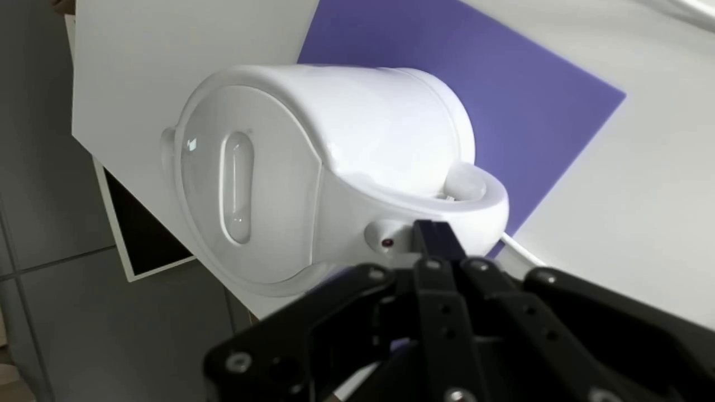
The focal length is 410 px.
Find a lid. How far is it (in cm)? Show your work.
Pixel: (279, 185)
Opposite edges: (244, 280), (250, 87)
Span in the image = √((250 - 244)² + (280 - 87)²) = 193 px
Actual span ≈ 10.4 cm
Depth = focal length · actual span / span in the image = 410 · 10.4 / 193 = 22.1 cm
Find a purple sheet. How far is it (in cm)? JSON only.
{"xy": [520, 95], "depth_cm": 30.1}
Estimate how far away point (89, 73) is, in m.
0.649
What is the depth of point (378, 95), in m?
0.240
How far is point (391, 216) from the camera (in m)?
0.180
